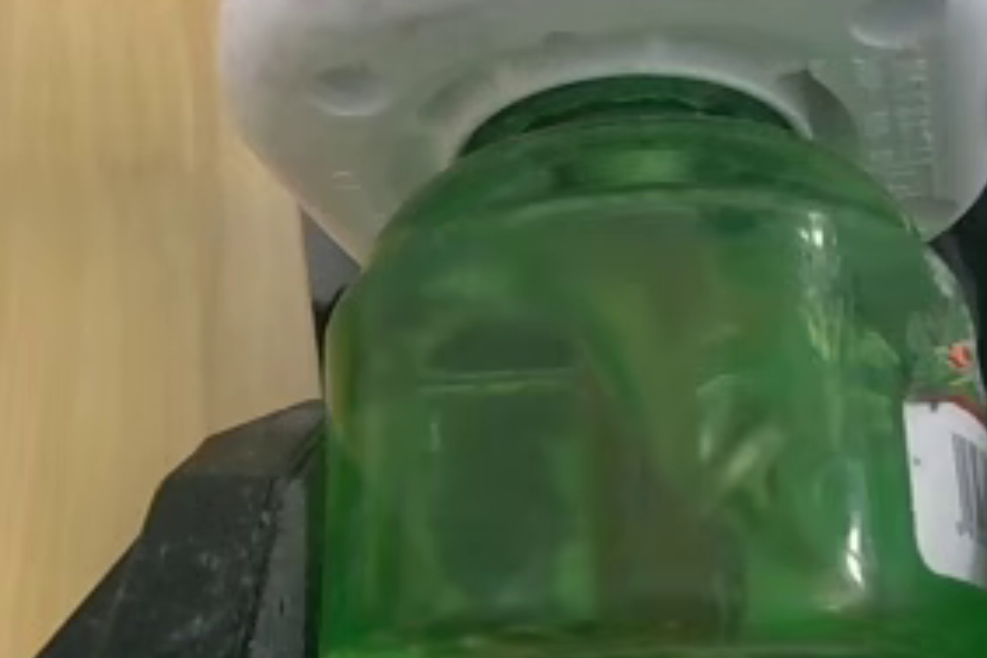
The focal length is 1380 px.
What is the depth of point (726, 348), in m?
0.07
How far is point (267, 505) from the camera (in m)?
0.08
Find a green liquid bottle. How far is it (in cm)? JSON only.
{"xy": [656, 449], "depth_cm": 7.0}
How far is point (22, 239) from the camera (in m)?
0.35
